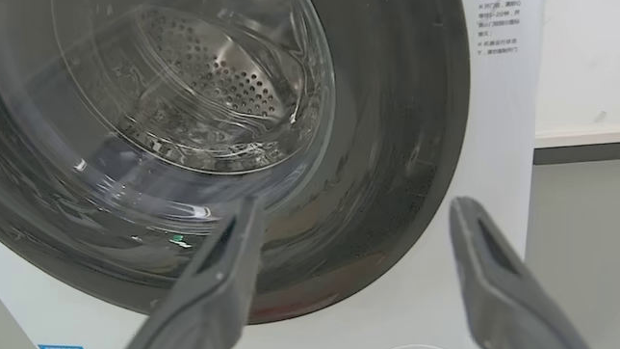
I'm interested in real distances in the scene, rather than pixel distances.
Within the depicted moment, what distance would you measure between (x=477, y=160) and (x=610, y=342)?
1.505ft

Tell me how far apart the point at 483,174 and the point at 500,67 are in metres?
0.095

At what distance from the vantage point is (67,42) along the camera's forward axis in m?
0.461

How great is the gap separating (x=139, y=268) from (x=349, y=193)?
0.252 m

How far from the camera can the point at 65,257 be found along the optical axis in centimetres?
51.0

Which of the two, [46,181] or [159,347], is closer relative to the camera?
[159,347]

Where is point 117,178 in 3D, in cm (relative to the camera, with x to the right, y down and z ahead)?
(-20.1, 0.5, 51.5)

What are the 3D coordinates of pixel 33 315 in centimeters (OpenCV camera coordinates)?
(-35.6, 18.2, 62.9)

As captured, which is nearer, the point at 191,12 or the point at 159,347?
the point at 159,347

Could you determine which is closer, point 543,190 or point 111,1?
point 111,1

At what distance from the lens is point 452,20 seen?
296 millimetres

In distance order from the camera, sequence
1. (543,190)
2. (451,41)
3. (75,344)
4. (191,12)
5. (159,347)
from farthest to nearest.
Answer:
(543,190), (75,344), (191,12), (451,41), (159,347)

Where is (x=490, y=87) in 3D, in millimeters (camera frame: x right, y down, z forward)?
(140, -68, 361)

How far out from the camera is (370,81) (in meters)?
0.348

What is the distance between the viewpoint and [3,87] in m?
0.450

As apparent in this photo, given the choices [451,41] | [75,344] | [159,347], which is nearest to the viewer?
[159,347]

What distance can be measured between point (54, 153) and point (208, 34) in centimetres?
19.8

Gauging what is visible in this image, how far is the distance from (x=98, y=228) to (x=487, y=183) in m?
0.389

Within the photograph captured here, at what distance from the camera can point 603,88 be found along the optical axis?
2.993ft

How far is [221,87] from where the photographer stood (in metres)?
0.472

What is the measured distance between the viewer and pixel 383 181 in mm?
384

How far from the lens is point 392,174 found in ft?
1.236

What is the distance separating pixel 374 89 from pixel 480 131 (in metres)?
0.101
